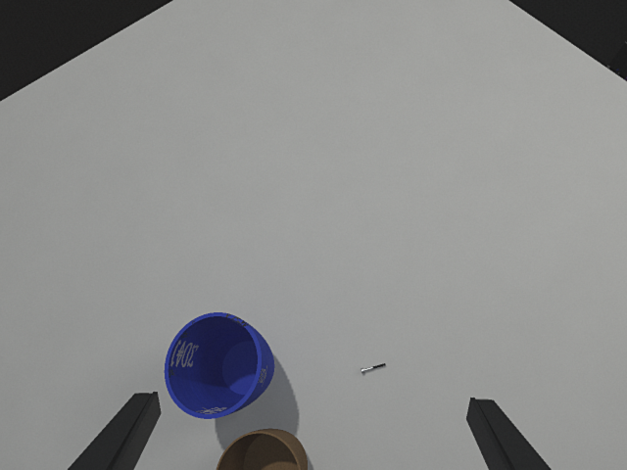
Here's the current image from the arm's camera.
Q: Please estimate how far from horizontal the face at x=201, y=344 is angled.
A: 84°
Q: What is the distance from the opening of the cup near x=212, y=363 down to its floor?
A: 10cm
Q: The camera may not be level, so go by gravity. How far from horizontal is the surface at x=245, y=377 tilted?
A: 0°
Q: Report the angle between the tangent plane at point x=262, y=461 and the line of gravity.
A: 90°
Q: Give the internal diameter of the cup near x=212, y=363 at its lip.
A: 8cm
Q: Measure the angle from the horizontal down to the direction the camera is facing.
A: 67°
